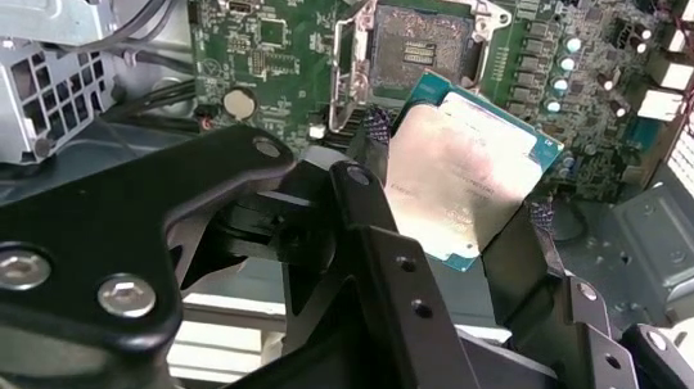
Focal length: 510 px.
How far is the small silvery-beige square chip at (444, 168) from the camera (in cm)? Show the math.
Real size ~ 4.0 cm
Opposite edges: (391, 137), (514, 210)
Size in pixels = sqrt((514 - 391)**2 + (210 - 137)**2) = 143 px
Distance = focal length * real size / size in pixels = 510 * 4.0 / 143 = 14.3 cm
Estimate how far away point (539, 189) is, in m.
0.374
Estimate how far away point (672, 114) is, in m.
0.308
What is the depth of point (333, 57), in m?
0.322
